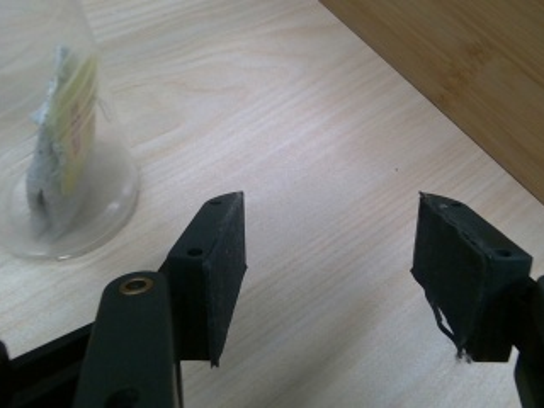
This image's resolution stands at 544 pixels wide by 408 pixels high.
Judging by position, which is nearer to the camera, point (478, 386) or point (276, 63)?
point (478, 386)

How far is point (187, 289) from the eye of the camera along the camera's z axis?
2.82 inches

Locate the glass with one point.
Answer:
(34, 128)

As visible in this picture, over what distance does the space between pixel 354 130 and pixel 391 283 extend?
0.220 feet

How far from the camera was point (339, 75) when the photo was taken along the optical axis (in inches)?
6.73

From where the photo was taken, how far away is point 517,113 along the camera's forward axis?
13.3 centimetres

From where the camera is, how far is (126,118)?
0.504 feet

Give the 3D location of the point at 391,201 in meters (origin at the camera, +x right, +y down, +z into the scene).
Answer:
(0.047, -0.001, 0.141)

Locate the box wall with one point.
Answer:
(536, 102)

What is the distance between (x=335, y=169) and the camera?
5.77 inches

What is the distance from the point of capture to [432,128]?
0.521 ft

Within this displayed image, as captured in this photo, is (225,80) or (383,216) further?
(225,80)

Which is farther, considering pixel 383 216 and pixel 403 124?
pixel 403 124

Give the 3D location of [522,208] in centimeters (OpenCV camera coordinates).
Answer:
(10.2, 0.2, 14.2)

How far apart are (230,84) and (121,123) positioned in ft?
0.158

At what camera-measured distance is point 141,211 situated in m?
0.135

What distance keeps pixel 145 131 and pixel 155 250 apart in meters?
0.051

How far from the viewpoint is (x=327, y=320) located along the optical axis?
119mm
